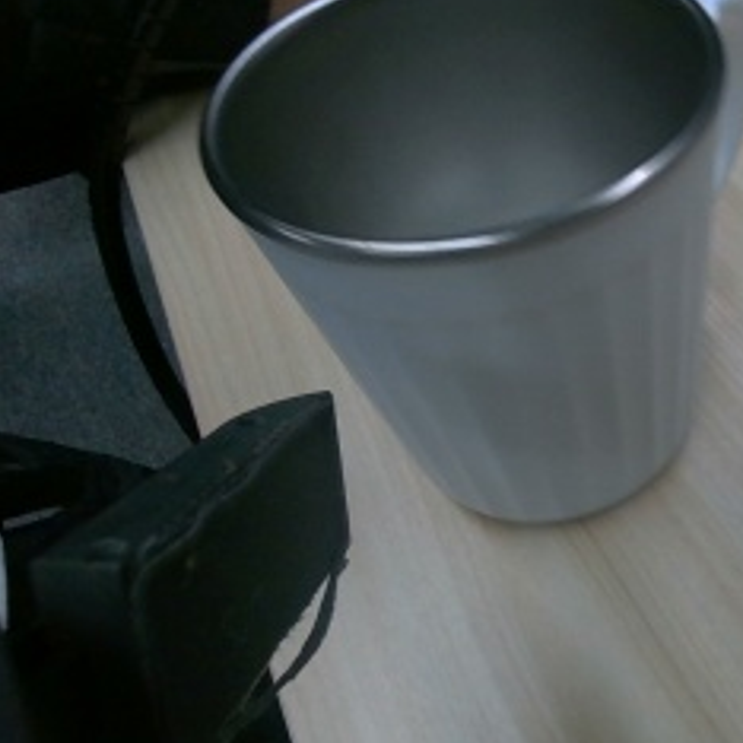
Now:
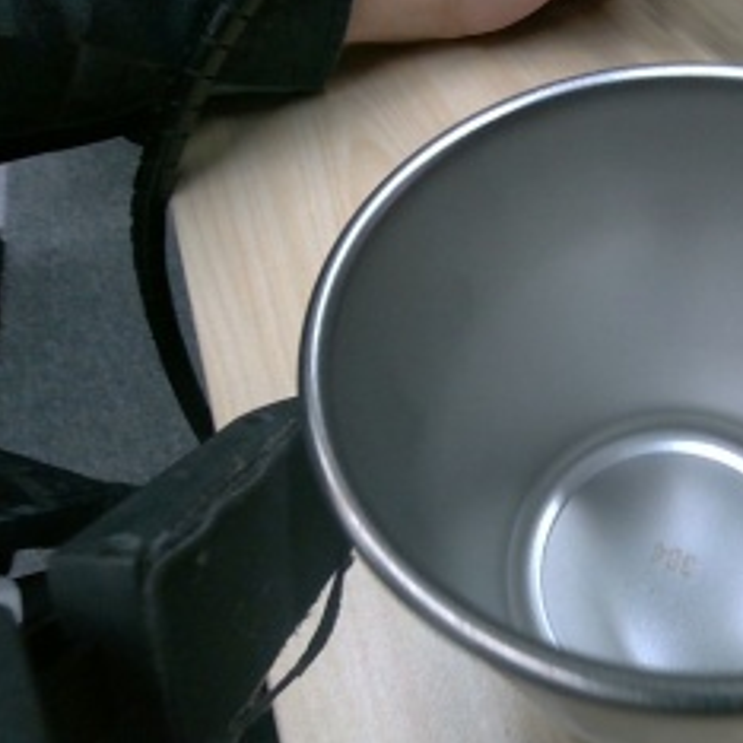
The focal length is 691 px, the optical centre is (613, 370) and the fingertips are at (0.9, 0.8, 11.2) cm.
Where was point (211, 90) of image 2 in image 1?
[152, 63]
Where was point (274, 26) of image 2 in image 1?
[204, 4]
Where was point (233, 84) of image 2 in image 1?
[171, 60]
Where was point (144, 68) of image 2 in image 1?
[92, 42]
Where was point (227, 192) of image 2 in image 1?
[174, 156]
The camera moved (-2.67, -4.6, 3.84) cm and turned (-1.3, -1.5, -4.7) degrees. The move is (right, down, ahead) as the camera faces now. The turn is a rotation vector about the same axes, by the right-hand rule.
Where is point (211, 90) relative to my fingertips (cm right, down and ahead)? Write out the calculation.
In image 1: (152, 63)
Lens distortion: small
Corrected for the turn = (152, 63) rotated by (1.3, 1.5, 4.7) degrees = (200, 13)
Shift in y = 13 − 90 = -77 px
Pixels from centre = 13 − 370 = -357 px
Depth = (focal length × move down − pixels from centre × move ahead) / shift = (691 × (-4.6) − (-357) × 3.84) / (-77) = (-3178.6 − (-1370.88)) / (-77) = -1807.72 / (-77) = 23.5 cm
Right of the camera ≈ -13.8 cm
Down from the camera ≈ -9.6 cm
Offset = (right, down, depth) − fingertips = (-13.8, -9.6, 23.5) − (0.9, 0.8, 11.2) = (-14.7, -10.4, 12.3) cm
Would closing now pinch that exact spot? no
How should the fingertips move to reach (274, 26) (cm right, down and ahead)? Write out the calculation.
In image 1: (204, 4)
Lens distortion: small
Corrected for the turn = (204, 4) rotated by (1.3, 1.5, 4.7) degrees = (255, -42)
Shift in y = -42 − 26 = -68 px
Pixels from centre = -42 − 370 = -412 px
Depth = (focal length × move down − pixels from centre × move ahead) / shift = (691 × (-4.6) − (-412) × 3.84) / (-68) = (-3178.6 − (-1582.08)) / (-68) = -1596.52 / (-68) = 23.5 cm
Right of the camera = (x − centre x) × depth / focal length = (274 − 613) × 23.5 / 691 = -11.5 cm
Down from the camera = (y − centre y) × depth / focal length = (26 − 370) × 23.5 / 691 = -11.7 cm
Offset = (right, down, depth) − fingertips = (-11.5, -11.7, 23.5) − (0.9, 0.8, 11.2) = (-12.4, -12.5, 12.3) cm
Would closing now pinch that exact spot? no
